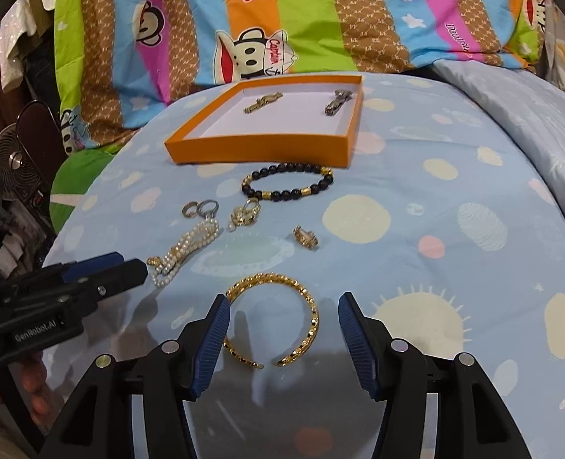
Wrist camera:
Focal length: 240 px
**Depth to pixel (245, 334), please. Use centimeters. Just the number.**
13.0

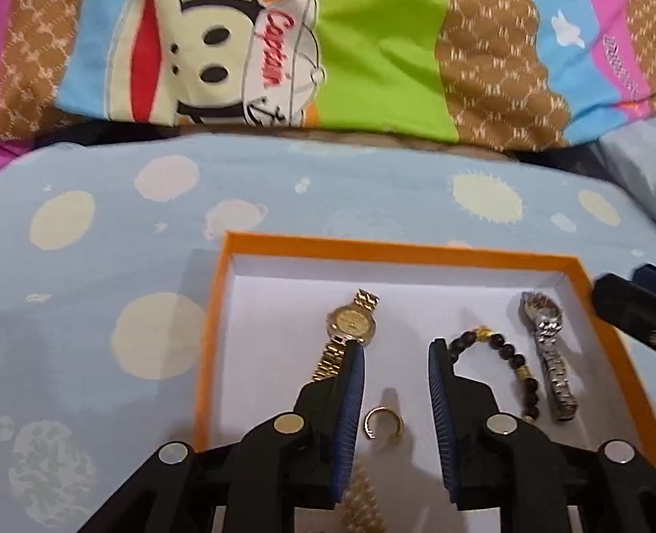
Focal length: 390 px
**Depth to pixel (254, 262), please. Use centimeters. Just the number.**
19.5

